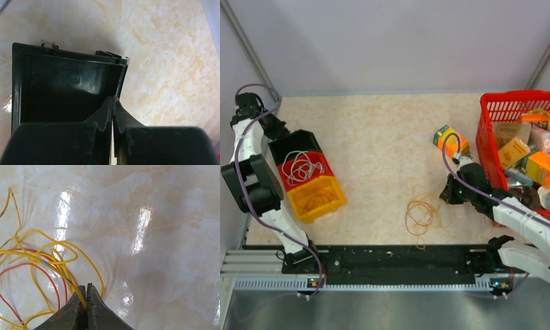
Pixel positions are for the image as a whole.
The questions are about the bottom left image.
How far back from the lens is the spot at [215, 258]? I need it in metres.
0.161

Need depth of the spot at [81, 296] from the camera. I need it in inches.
4.5

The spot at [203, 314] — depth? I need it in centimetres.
16.9

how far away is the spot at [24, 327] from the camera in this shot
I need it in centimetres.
22.8

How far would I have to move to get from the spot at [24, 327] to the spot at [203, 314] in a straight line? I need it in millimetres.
178

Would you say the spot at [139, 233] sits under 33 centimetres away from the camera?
yes

